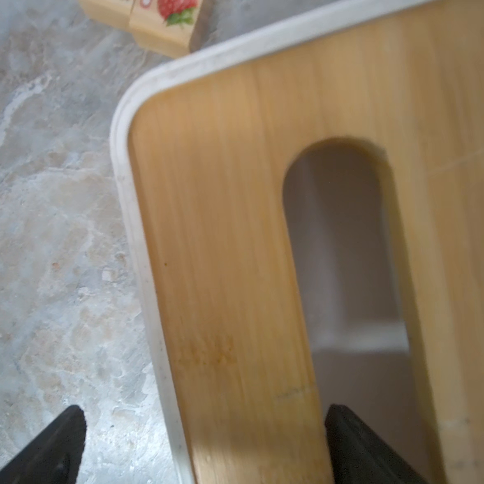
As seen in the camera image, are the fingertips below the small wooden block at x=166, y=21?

Yes

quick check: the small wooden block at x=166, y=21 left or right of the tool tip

Left

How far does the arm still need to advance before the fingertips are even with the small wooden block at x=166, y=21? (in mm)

About 100 millimeters

